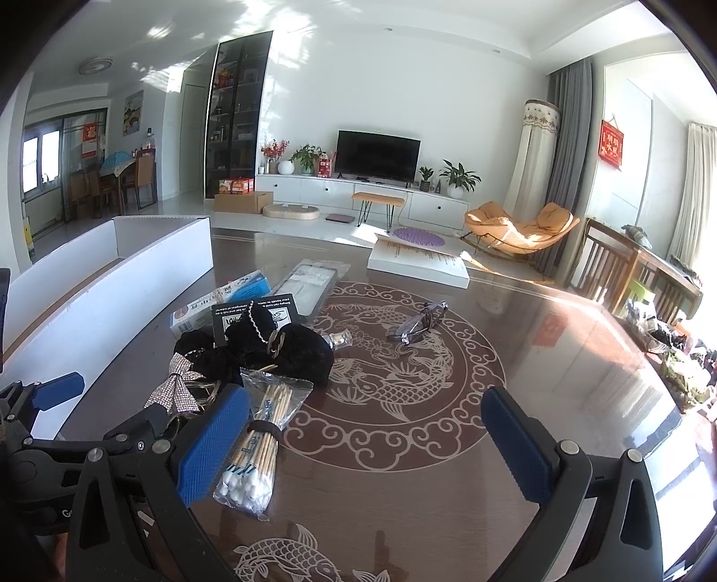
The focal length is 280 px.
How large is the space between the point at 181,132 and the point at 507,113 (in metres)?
4.722

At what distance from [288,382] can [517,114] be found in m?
3.388

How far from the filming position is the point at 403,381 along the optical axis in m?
0.295

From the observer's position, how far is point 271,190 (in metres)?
2.878

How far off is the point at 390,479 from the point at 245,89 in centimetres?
377.9

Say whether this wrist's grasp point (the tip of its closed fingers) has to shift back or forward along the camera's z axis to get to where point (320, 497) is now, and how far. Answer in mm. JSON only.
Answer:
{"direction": "forward", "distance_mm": 44}

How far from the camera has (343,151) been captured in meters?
2.675

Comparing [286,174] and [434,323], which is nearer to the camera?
[434,323]

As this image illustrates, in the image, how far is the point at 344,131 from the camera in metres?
2.559

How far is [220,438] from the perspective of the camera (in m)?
0.078

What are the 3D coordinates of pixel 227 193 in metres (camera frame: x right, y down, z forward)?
(-1.572, -1.323, 2.722)

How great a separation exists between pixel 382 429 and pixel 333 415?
0.156ft

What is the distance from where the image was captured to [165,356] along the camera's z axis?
26.3cm

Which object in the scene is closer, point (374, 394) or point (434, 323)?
point (374, 394)

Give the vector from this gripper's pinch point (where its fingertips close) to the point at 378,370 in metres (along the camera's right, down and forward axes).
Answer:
(0.016, 0.034, 0.176)

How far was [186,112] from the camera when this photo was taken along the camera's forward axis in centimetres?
293.5

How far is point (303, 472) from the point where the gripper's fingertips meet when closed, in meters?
0.125

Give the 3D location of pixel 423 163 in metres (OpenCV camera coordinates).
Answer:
(0.642, -1.542, 2.626)

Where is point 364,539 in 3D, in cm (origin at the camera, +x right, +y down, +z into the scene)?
(0.1, 16.8, 14.7)

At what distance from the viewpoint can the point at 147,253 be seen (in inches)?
10.96

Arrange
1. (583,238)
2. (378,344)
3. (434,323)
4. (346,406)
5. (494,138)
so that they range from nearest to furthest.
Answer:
(346,406) < (378,344) < (434,323) < (583,238) < (494,138)

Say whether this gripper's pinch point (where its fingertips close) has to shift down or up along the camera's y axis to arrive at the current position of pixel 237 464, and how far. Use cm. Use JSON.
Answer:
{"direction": "down", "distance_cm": 7.2}

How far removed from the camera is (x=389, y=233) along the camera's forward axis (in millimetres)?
2514

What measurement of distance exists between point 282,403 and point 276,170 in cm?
328.0

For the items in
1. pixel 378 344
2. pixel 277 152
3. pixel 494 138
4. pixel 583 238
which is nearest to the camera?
pixel 378 344

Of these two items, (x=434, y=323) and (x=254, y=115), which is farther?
(x=254, y=115)

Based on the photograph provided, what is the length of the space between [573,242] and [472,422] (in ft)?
8.269
